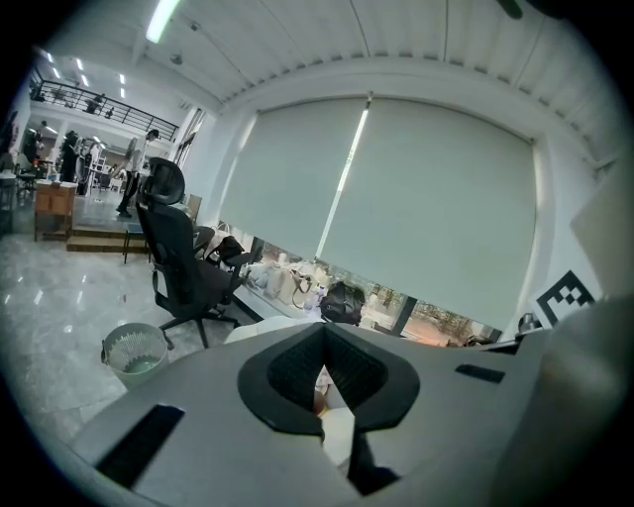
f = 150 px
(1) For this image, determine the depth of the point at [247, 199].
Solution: 168.7cm
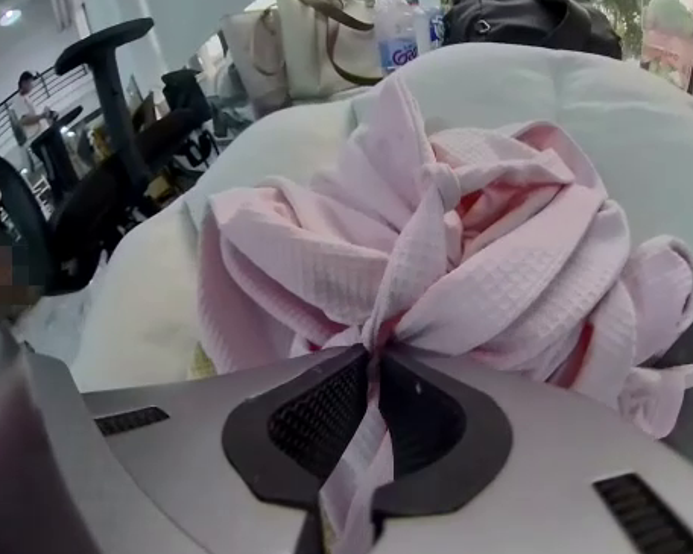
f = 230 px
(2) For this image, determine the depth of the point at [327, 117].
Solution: 23.8cm
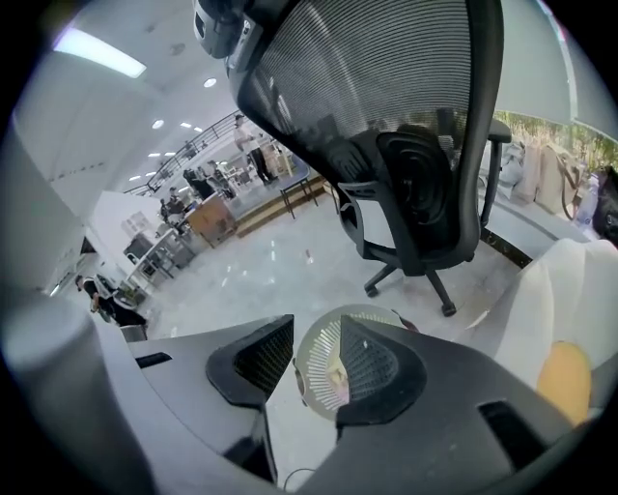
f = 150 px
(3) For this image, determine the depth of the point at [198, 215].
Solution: 198.5cm
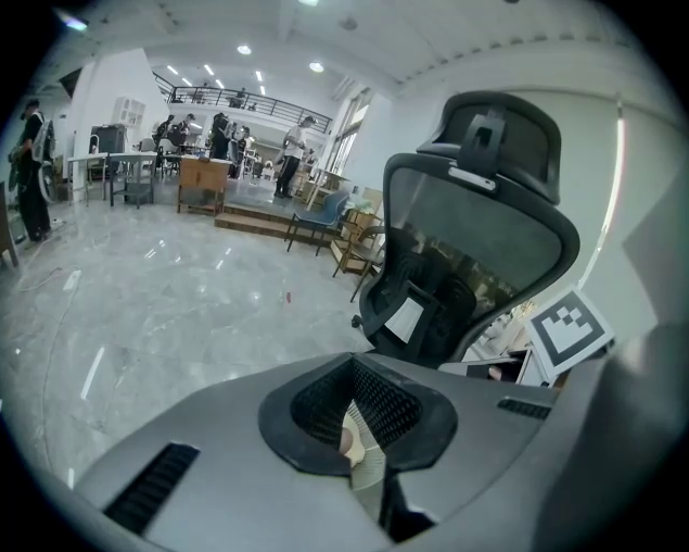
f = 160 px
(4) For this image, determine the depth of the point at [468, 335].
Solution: 42.5cm
